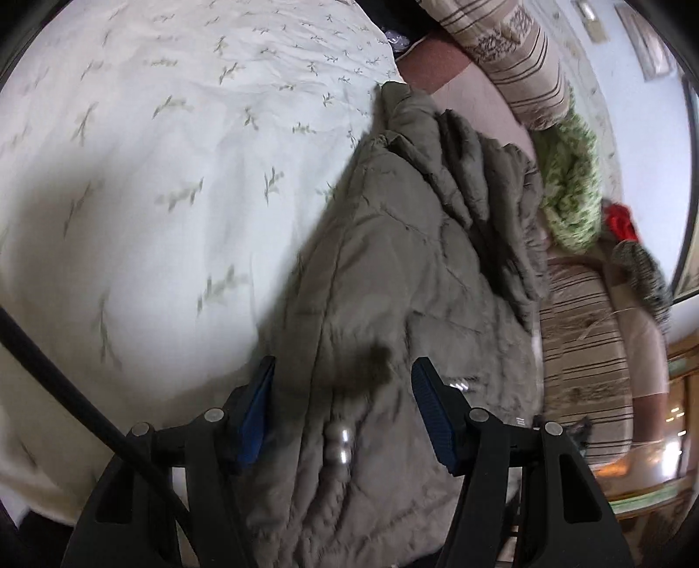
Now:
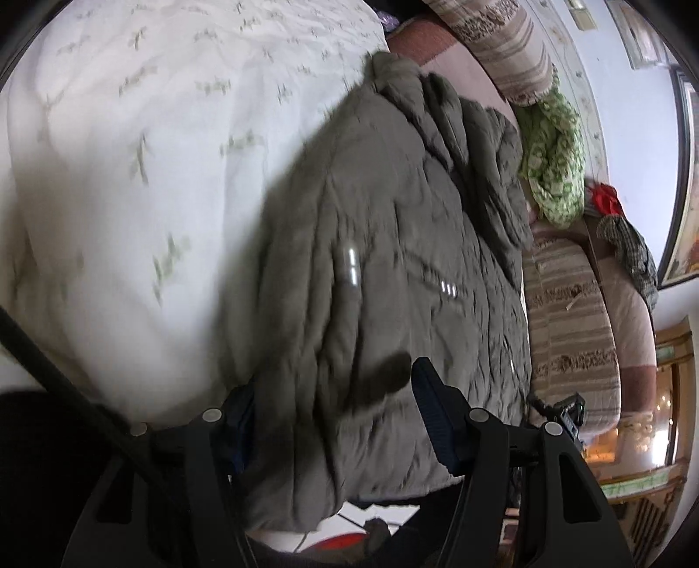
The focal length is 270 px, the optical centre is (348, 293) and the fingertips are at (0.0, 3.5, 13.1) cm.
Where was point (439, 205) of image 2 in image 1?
[456, 287]
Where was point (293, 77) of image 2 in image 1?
[286, 146]
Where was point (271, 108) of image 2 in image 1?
[254, 215]
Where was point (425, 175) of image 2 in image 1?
[443, 253]
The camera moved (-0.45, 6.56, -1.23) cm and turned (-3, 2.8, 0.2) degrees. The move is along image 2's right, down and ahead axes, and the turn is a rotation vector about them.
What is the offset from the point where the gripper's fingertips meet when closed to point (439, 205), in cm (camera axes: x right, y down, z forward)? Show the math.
Match in image 1: (456, 287)
Lens distortion: too large to triangulate
Estimated depth ~ 22.4 cm
Right of the camera ~ 8.2 cm
Down from the camera ~ -7.9 cm
Offset = (right, down, depth) - fingertips = (8.2, -7.9, 22.4) - (0.0, 3.5, 13.1) = (8.2, -11.4, 9.3) cm
Between the fingers? no
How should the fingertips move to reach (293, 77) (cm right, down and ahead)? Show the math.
Match in image 1: (286, 146)
Lens distortion: too large to triangulate
Estimated depth ~ 15.3 cm
Right of the camera ~ -4.2 cm
Down from the camera ~ -16.5 cm
Offset = (right, down, depth) - fingertips = (-4.2, -16.5, 15.3) - (0.0, 3.5, 13.1) = (-4.2, -20.0, 2.2) cm
Between the fingers? no
